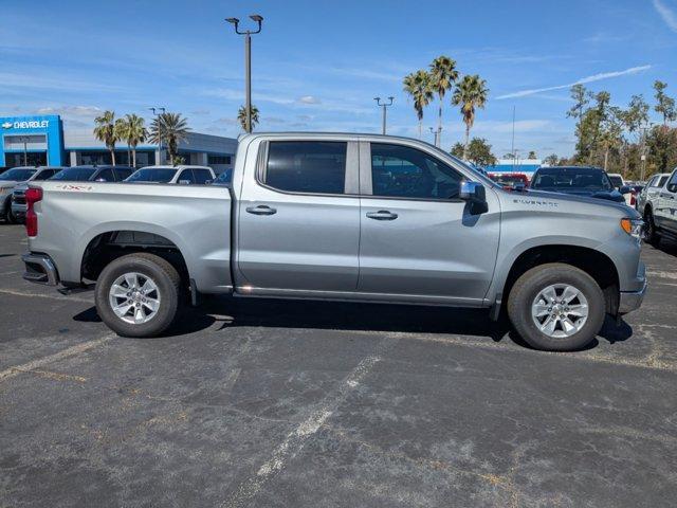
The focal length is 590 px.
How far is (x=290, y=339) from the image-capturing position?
591 centimetres

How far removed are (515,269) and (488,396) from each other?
1672 millimetres

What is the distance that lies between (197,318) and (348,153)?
2653 millimetres

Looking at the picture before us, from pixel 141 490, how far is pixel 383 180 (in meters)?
3.40

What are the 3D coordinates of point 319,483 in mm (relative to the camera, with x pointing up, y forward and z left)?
(-1258, 3256, 102)

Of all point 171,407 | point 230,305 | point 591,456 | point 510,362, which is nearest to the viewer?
point 591,456

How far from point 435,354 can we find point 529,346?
948 millimetres

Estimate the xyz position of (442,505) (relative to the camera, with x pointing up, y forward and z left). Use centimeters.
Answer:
(-130, 307, -54)

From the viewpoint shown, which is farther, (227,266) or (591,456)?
(227,266)

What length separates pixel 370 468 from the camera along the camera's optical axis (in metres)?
3.41

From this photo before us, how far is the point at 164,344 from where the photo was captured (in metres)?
5.73

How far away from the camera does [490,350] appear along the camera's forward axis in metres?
5.62

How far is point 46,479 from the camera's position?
3.26 metres

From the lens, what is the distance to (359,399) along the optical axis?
4.40 metres

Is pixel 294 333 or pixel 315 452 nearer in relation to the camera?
pixel 315 452

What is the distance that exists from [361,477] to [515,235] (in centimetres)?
289

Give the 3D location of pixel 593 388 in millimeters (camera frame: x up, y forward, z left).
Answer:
(-1064, 4676, -2015)

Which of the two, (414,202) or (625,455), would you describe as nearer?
(625,455)

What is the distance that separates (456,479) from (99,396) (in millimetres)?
2686

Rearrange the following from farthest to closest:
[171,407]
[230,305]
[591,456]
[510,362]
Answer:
1. [230,305]
2. [510,362]
3. [171,407]
4. [591,456]

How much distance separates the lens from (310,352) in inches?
216

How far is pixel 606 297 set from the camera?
570cm

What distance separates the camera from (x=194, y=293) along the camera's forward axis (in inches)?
225
